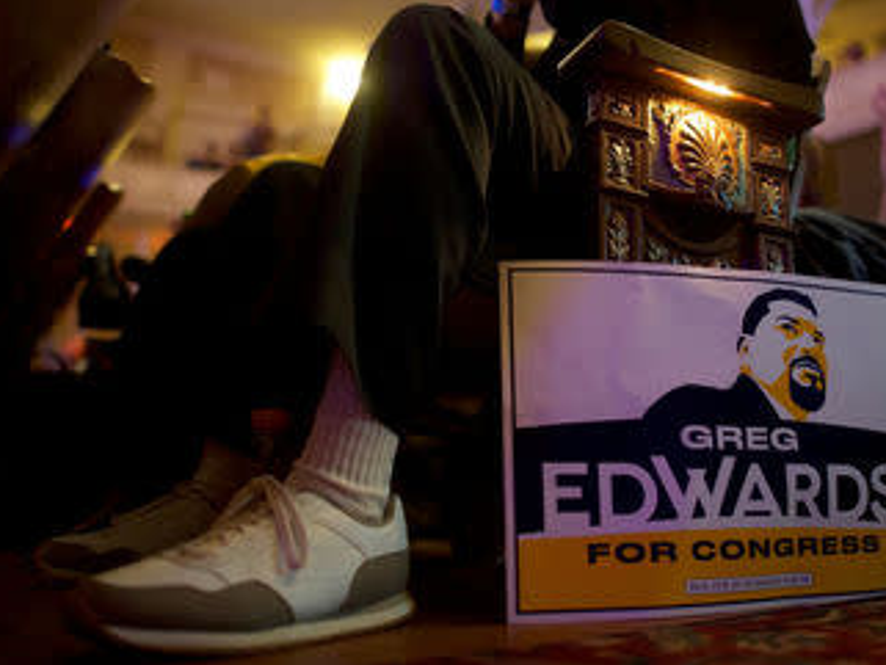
(1) Which is further into the scene, the white sneaker at (258,580) or the campaign yard sign?
Solution: the campaign yard sign
(2) What's the grasp width for the white sock in centimetres?
Solution: 9.1 cm
(3) Tell me the width of the white sneaker at (258,580) in the real world. Use centimetres.
Solution: 12.8 cm
(4) How long does the white sneaker at (258,580) measure from end to end in centimetres?
Solution: 26.8 cm
